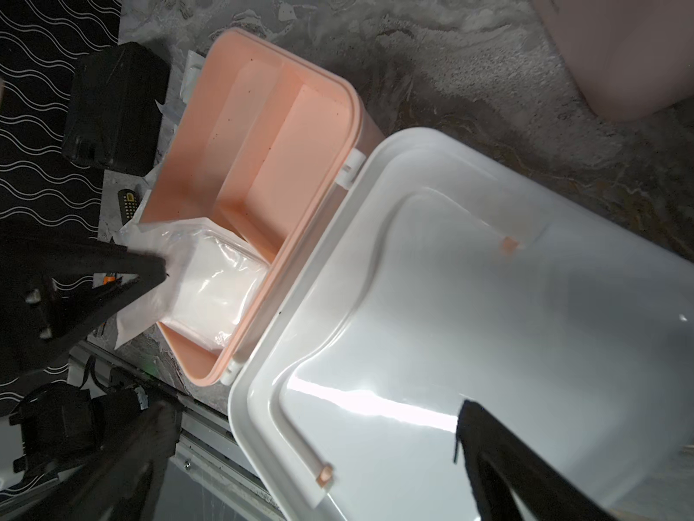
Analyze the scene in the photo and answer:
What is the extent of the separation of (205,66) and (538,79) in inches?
10.77

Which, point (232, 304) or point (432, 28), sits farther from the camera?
point (432, 28)

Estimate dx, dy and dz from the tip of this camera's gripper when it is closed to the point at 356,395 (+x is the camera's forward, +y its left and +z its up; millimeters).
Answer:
(90, -14, -29)

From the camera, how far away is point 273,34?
36.4 centimetres

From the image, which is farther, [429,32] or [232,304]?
[429,32]

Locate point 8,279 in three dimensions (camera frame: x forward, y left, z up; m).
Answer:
(0.132, 0.173, -0.009)

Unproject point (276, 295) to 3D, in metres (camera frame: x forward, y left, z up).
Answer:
(0.200, 0.050, -0.023)

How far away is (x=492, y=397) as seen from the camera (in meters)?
0.161

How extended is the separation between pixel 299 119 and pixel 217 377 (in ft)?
0.668

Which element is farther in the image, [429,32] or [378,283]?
[429,32]

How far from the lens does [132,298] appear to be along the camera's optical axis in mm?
182

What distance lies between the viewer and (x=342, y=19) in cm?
32.0

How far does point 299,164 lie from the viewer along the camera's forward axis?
9.73 inches

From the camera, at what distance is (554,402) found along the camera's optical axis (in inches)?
6.00

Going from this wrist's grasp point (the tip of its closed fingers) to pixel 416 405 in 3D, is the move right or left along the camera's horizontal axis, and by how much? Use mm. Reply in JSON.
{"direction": "right", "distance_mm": 48}

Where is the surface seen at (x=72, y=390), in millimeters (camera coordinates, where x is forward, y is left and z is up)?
(360, 371, -163)

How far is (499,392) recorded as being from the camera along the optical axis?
0.525 feet

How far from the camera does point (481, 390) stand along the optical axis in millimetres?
163

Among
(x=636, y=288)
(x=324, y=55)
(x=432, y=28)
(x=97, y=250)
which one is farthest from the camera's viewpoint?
(x=324, y=55)

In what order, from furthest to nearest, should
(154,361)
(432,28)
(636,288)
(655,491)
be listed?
(154,361) → (432,28) → (655,491) → (636,288)

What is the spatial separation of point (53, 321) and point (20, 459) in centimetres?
30.0

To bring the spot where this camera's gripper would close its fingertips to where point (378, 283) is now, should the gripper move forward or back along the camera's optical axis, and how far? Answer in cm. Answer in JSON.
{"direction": "forward", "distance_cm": 8.6}

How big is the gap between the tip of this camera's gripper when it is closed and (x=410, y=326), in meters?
0.092

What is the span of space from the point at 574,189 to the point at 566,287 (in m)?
0.113

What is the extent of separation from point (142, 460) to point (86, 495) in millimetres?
18

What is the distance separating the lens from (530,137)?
0.786 feet

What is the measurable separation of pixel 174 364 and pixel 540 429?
0.441m
